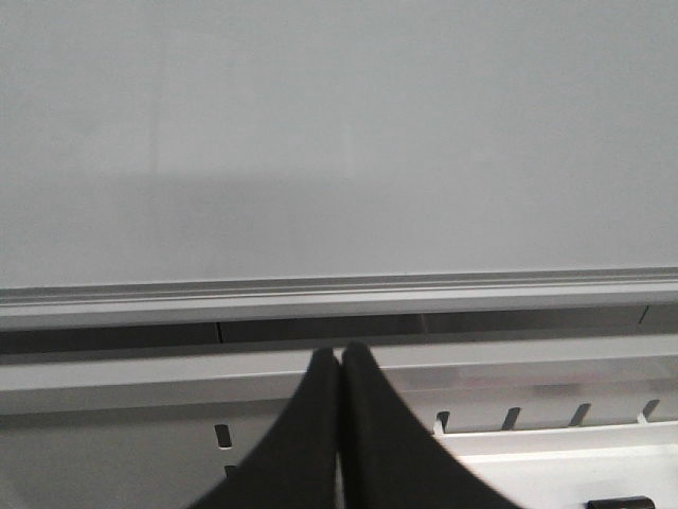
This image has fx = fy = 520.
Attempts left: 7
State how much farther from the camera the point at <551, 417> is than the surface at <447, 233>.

0.078 m

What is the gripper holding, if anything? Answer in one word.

Nothing

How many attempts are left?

7 attempts

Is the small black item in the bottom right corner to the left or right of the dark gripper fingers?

To the right

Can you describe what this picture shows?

A large plain light grey surface fills the upper part, with pale horizontal rails and dark slots below it, dark pointed gripper fingers at the bottom centre and a small black item in the bottom right corner.

